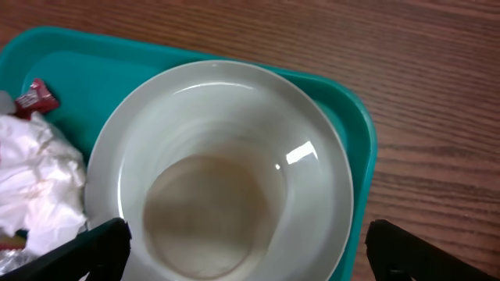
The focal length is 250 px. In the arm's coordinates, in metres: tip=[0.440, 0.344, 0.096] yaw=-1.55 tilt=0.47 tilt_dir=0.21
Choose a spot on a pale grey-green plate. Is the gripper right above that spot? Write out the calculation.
Pale grey-green plate: at (313, 156)
Going straight down, the gripper lands at: (259, 190)
Offset right in the image ≈ 0.038 m
Offset up in the image ≈ 0.025 m
Image right, in the arm's axes = (cos(yaw), sin(yaw)) = (cos(-1.55), sin(-1.55)) = (0.021, -1.000)
Image up, in the arm's axes = (-sin(yaw), cos(yaw)) = (1.000, 0.021)
Move = offset right · image right + offset up · image up = 0.038 · (0.021, -1.000) + 0.025 · (1.000, 0.021) = (0.026, -0.037) m
New position = tip + move = (0.440, 0.344) + (0.026, -0.037) = (0.466, 0.307) m
Length of the move = √(0.026² + (-0.037)²) = 0.045 m
Lined up (within 0.02 m)? 0.045 ≥ 0.02, so no
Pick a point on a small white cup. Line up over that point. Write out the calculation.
Small white cup: at (211, 215)
Going straight down, the gripper lands at: (259, 190)
Offset right in the image ≈ -0.036 m
Offset up in the image ≈ -0.019 m
Image right, in the arm's axes = (cos(yaw), sin(yaw)) = (cos(-1.55), sin(-1.55)) = (0.021, -1.000)
Image up, in the arm's axes = (-sin(yaw), cos(yaw)) = (1.000, 0.021)
Move = offset right · image right + offset up · image up = -0.036 · (0.021, -1.000) + (-0.019) · (1.000, 0.021) = (-0.020, 0.036) m
New position = tip + move = (0.440, 0.344) + (-0.020, 0.036) = (0.420, 0.380) m
Length of the move = √((-0.020)² + 0.036²) = 0.041 m
Lined up before the move (within 0.02 m)? 0.041 ≥ 0.02, so no
